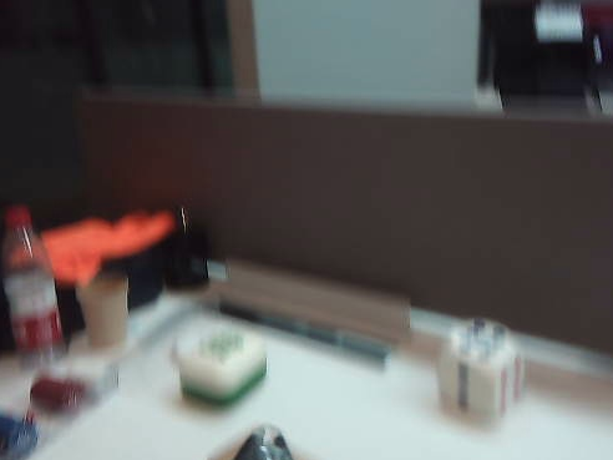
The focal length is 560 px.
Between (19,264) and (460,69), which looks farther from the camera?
(460,69)

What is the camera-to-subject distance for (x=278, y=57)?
2.090m

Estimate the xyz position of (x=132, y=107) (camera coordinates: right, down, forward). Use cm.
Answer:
(-33.1, -23.3, 108.4)

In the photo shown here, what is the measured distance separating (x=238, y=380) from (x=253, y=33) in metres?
1.564

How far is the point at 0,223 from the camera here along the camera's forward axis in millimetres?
796

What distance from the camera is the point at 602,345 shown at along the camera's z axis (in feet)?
2.481

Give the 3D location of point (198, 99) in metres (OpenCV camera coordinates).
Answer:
(-0.192, -0.233, 1.008)

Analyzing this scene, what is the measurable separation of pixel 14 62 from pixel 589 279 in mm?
2993

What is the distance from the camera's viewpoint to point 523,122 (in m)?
0.706

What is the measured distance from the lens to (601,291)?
28.74 inches

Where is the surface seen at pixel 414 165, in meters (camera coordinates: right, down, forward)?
(0.155, -0.093, 0.808)

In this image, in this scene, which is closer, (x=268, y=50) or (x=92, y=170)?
(x=92, y=170)

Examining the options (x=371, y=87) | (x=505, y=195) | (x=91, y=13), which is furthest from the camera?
(x=91, y=13)

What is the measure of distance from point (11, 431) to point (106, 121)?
66.9 cm

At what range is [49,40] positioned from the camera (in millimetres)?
3024

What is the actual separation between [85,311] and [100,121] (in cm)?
45.0

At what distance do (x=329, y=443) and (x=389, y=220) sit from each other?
0.346 meters

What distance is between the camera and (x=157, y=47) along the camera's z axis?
3.291m

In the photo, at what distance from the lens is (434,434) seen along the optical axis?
667 mm

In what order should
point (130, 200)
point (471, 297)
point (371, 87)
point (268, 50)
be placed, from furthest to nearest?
point (371, 87)
point (268, 50)
point (130, 200)
point (471, 297)

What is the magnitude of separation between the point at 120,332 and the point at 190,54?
2.807m

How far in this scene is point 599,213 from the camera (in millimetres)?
696

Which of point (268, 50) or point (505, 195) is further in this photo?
point (268, 50)
